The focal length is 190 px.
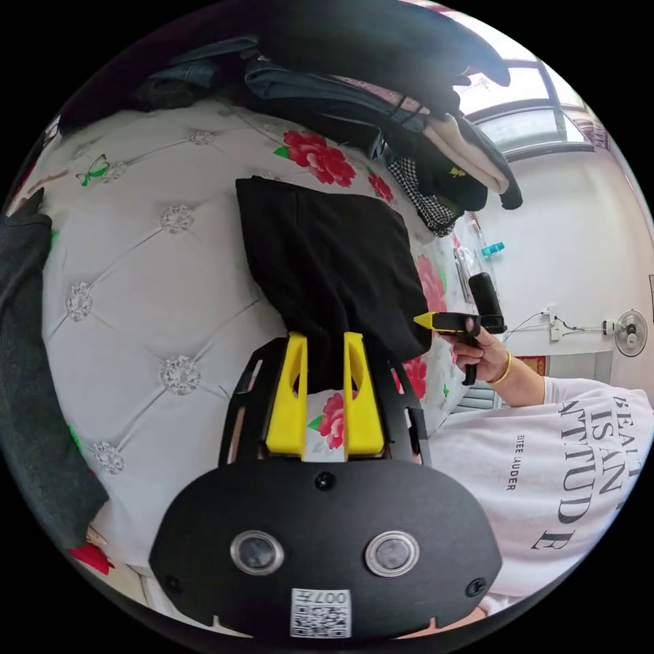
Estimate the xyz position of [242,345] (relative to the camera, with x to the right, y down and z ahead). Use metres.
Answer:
(-0.074, 0.011, 0.155)

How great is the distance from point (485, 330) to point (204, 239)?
0.37 m

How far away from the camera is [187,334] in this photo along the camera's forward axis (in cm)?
12.8

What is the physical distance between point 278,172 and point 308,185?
0.04 meters

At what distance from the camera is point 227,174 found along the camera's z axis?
14.6 cm

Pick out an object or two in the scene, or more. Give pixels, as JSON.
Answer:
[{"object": "black t-shirt", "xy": [327, 266]}]

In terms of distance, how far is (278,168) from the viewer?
185mm

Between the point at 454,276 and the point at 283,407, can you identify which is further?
the point at 454,276

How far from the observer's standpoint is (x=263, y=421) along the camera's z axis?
6.7 centimetres

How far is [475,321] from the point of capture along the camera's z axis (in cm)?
21.8

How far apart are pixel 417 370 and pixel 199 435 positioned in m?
0.34

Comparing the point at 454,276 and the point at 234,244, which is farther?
the point at 454,276

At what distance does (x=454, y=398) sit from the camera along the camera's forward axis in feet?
1.49

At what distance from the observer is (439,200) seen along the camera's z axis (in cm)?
37.9

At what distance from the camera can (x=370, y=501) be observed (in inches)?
1.57

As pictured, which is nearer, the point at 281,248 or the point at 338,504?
the point at 338,504

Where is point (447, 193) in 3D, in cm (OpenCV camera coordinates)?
(30.1, -35.3, 35.3)

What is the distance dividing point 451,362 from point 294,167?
523 millimetres
